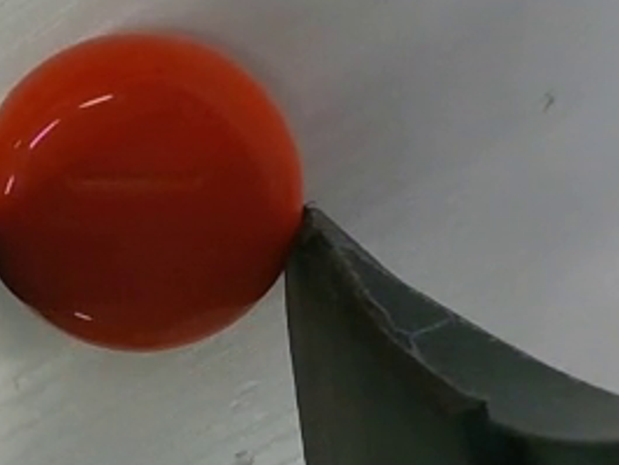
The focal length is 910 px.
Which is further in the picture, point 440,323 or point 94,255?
point 94,255

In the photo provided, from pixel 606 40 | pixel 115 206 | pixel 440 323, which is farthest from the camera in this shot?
pixel 606 40

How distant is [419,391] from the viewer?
0.081 meters

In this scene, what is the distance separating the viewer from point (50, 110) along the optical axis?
122 millimetres

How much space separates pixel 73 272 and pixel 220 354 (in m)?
0.038

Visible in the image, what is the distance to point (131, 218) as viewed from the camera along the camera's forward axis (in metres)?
0.127

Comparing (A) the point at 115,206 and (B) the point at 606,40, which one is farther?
(B) the point at 606,40

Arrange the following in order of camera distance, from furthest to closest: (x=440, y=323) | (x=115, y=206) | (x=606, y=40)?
(x=606, y=40), (x=115, y=206), (x=440, y=323)

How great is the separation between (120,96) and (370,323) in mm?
48

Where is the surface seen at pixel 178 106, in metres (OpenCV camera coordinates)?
(-0.018, -0.017, 0.124)

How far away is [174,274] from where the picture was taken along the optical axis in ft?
0.429

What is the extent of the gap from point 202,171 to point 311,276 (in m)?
0.021

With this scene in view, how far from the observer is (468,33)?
5.87 inches

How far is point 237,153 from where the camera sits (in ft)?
0.418

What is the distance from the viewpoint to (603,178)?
0.529 feet

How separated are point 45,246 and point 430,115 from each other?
0.066 meters

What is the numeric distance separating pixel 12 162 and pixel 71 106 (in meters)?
0.012

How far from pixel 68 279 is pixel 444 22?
0.071 metres

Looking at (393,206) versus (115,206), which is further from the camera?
(393,206)

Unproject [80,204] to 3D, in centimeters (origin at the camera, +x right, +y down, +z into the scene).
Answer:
(-3.2, -0.4, 12.5)

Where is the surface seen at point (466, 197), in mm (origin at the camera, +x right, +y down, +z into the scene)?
(25, -6, 158)

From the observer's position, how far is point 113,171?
12.4cm

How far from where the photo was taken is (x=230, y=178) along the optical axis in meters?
0.128
